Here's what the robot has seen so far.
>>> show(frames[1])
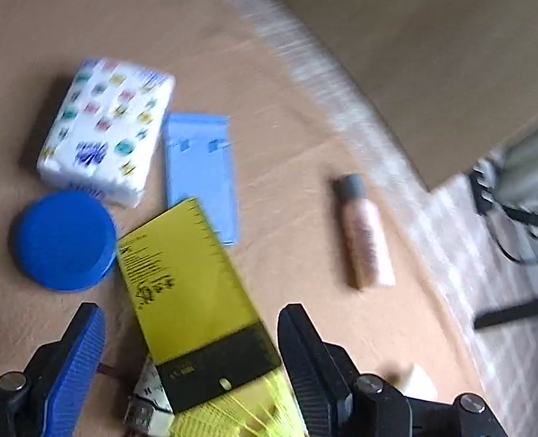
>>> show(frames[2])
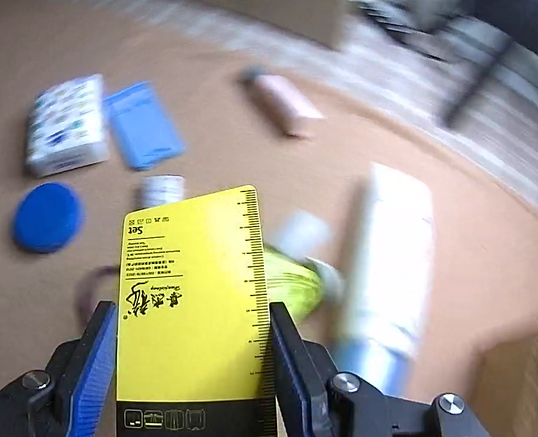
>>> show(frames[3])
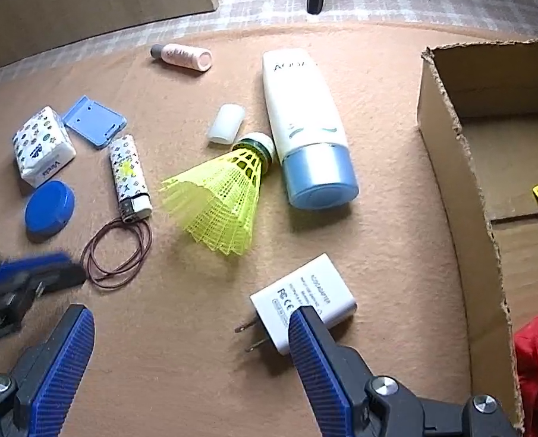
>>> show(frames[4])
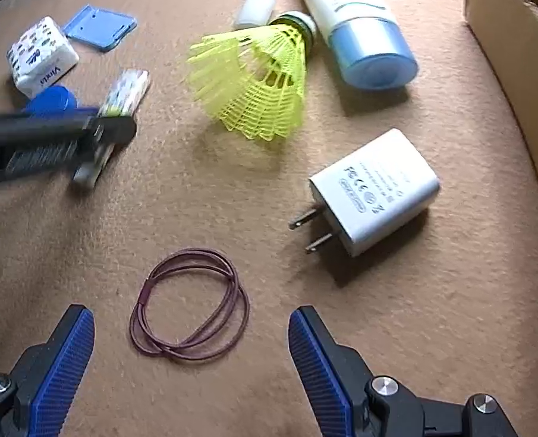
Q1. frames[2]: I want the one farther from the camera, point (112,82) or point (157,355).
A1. Point (112,82)

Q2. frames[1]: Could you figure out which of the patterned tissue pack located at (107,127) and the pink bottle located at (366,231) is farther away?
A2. The pink bottle

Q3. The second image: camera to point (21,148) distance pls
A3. 10.1 inches

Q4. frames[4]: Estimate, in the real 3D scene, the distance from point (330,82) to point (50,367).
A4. 7.3 inches

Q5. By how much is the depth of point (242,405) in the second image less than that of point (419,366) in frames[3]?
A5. 3.2 inches

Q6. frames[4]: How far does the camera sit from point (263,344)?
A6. 6.0 inches

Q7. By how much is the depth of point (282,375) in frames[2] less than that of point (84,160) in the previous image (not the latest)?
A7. 7.9 inches

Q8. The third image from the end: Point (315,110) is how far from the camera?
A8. 10.9 inches

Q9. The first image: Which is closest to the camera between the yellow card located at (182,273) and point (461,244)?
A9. The yellow card located at (182,273)

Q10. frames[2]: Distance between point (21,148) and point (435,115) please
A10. 14.2 inches

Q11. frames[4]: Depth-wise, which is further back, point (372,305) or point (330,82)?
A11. Point (330,82)

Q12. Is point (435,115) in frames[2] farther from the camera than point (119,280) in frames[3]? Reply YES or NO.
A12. YES

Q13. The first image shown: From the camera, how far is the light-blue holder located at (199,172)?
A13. 7.8 inches

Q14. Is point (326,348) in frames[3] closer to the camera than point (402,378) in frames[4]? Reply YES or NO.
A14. YES

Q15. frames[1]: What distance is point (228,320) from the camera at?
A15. 5.9 inches

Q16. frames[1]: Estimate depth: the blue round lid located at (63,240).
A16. 5.9 inches

